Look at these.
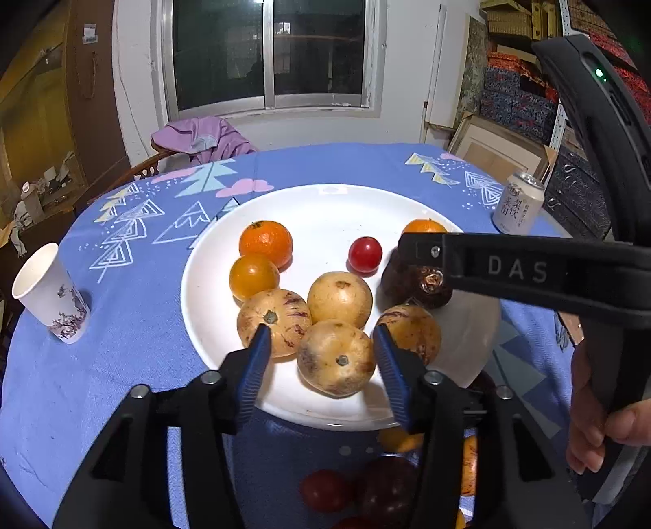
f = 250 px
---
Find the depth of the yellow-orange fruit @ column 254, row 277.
About 168mm.
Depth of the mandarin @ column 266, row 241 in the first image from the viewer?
About 193mm.
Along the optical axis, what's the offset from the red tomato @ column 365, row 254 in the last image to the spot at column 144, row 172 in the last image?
About 605mm.
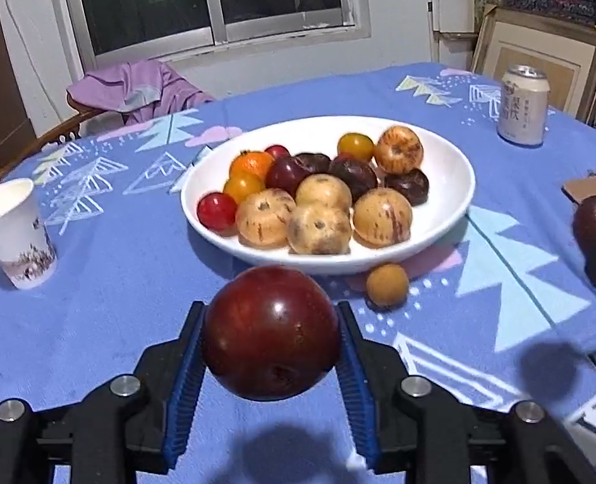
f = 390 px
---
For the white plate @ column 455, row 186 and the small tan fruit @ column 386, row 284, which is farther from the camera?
The white plate.
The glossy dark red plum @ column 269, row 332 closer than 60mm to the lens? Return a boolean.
False
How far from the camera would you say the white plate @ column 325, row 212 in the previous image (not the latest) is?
About 276mm.
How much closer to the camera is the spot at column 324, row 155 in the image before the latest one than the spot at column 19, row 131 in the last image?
636mm.
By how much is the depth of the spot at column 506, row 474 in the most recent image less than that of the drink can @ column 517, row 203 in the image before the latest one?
191mm.
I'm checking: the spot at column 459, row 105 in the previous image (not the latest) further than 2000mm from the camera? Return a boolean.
False
